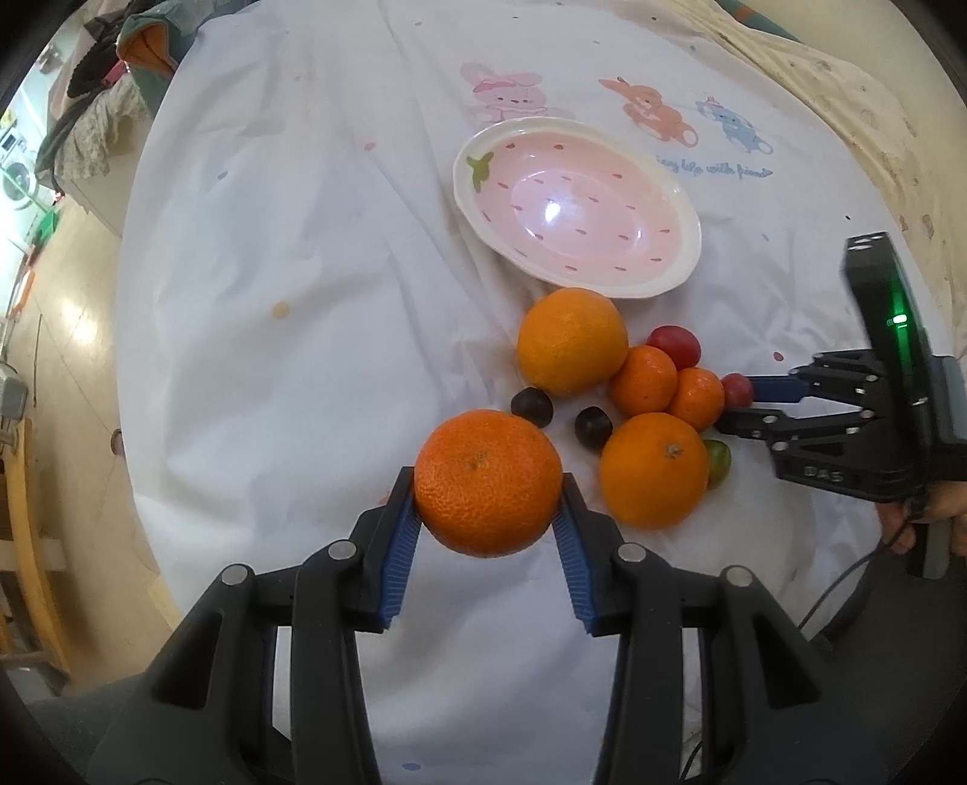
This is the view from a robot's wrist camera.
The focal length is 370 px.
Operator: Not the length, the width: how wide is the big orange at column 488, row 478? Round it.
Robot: Roughly 4 cm.
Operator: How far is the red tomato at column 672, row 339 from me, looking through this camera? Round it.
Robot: Roughly 22 cm.
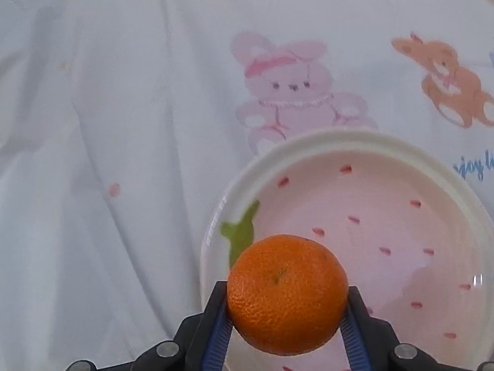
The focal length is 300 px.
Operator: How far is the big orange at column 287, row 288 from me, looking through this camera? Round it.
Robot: Roughly 10 cm.
